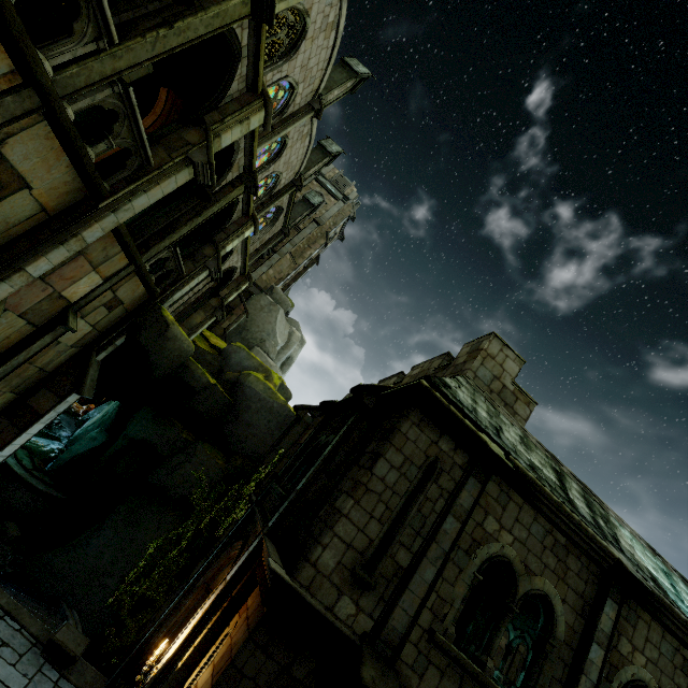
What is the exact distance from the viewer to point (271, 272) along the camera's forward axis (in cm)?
3192

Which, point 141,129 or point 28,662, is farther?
point 28,662

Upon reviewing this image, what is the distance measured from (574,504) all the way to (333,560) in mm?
5932

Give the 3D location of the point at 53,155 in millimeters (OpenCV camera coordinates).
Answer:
(-5610, -3640, 6637)

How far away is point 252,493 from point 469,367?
972cm

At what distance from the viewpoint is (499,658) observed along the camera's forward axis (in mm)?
17828

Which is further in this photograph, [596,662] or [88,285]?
[88,285]

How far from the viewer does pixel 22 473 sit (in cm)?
1527

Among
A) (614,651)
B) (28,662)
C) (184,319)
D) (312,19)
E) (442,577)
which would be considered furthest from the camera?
(184,319)

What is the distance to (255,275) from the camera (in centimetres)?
3083

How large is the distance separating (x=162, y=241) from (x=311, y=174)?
17.2m

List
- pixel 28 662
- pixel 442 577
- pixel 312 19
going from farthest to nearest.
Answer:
pixel 312 19
pixel 28 662
pixel 442 577

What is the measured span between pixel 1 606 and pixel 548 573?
13195 millimetres

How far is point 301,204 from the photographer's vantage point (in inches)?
1204

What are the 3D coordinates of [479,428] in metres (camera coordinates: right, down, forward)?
(2.95, 1.83, 7.45)

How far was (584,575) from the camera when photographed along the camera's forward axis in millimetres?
7125

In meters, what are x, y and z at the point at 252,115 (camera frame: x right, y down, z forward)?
(-2.70, -6.71, 10.10)

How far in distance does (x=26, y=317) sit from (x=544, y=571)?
13.7 metres

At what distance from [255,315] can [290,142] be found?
13.5 metres

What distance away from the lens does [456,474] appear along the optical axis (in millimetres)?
7027

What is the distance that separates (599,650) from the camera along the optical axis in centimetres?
664

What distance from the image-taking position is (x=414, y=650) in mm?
5816

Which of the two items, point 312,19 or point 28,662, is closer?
point 28,662
